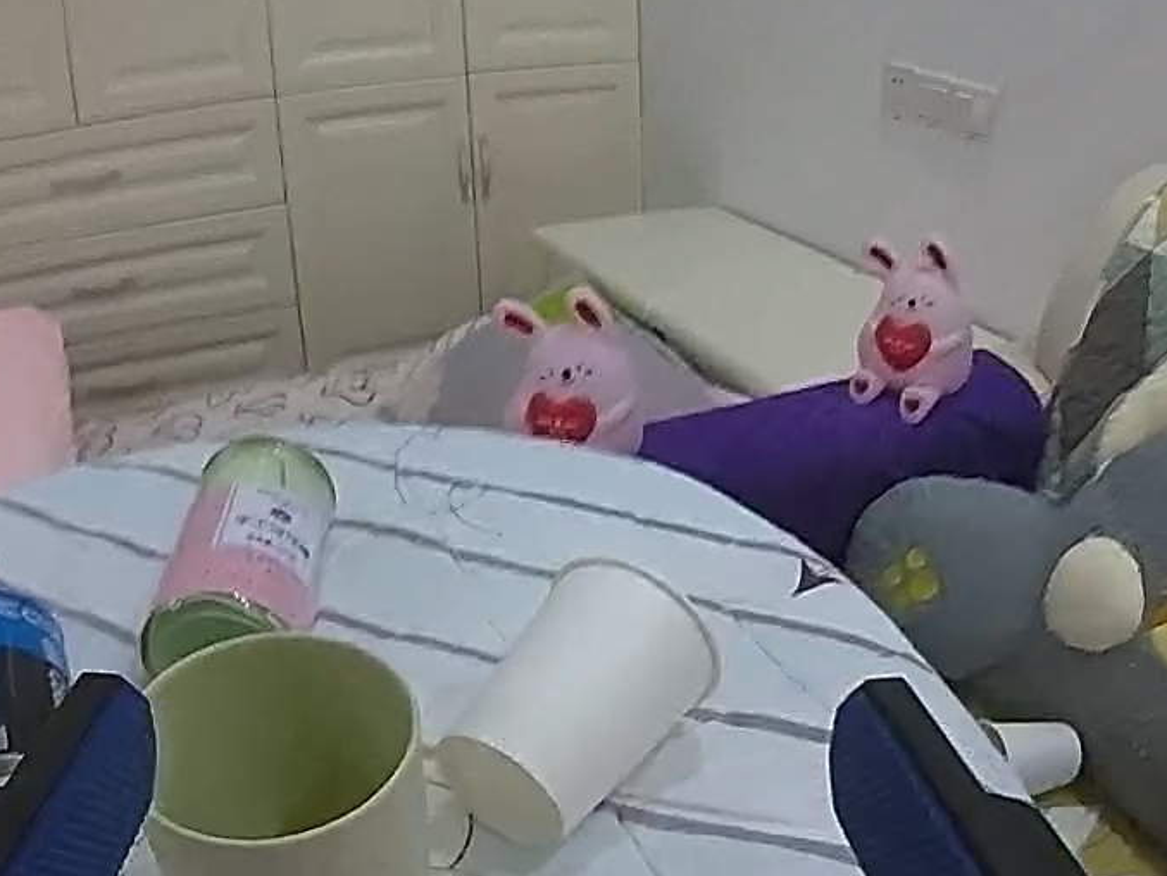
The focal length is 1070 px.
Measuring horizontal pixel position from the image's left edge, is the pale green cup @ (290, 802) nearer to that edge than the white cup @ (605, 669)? Yes
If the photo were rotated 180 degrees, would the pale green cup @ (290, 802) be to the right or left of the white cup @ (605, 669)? Right
